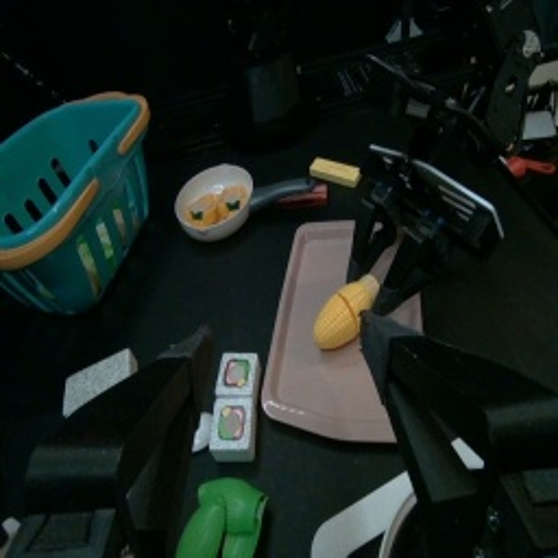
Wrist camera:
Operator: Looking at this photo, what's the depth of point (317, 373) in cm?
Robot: 33.1 centimeters
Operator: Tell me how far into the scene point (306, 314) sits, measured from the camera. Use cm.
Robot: 37.2 centimeters
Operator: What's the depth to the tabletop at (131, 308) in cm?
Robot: 43.4 centimeters
